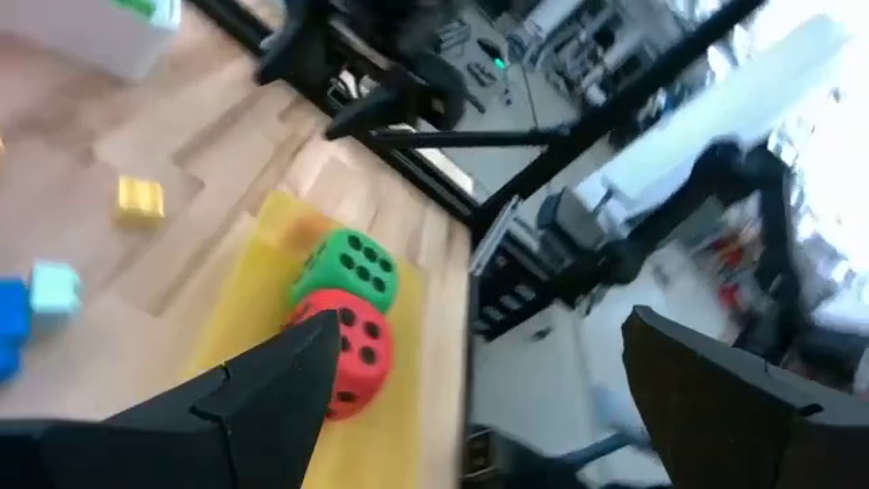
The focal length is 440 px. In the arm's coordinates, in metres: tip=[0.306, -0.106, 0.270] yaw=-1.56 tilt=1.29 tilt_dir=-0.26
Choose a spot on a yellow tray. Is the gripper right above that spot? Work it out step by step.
Yellow tray: pixel (367, 453)
Where the gripper would land: below the image
Gap right in the image ≈ 0.158 m
Gap up in the image ≈ 0.102 m
Image right, in the arm's axes = (cos(yaw), sin(yaw)) = (cos(-1.56), sin(-1.56)) = (0.011, -1.000)
Image up, in the arm's axes = (-sin(yaw), cos(yaw)) = (1.000, 0.011)
Move = gap right × image right + gap up × image up = 0.158 × (0.011, -1.000) + 0.102 × (1.000, 0.011) = (0.104, -0.157) m
Goal = tip + move = (0.306, -0.106) + (0.104, -0.157) = (0.410, -0.263) m
Length of the move = √(0.104² + (-0.157)²) = 0.188 m
Lined up (within 0.02 m)? 0.188 ≥ 0.02, so no
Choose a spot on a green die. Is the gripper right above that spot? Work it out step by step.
Green die: pixel (350, 265)
Where the gripper would land: below the image
Gap right in the image ≈ 0.065 m
Gap up in the image ≈ 0.223 m
Image right, in the arm's axes = (cos(yaw), sin(yaw)) = (cos(-1.56), sin(-1.56)) = (0.011, -1.000)
Image up, in the arm's axes = (-sin(yaw), cos(yaw)) = (1.000, 0.011)
Move = gap right × image right + gap up × image up = 0.065 × (0.011, -1.000) + 0.223 × (1.000, 0.011) = (0.224, -0.063) m
Goal = tip + move = (0.306, -0.106) + (0.224, -0.063) = (0.530, -0.169) m
Length of the move = √(0.224² + (-0.063)²) = 0.233 m
Lined up (within 0.02 m)? 0.233 ≥ 0.02, so no
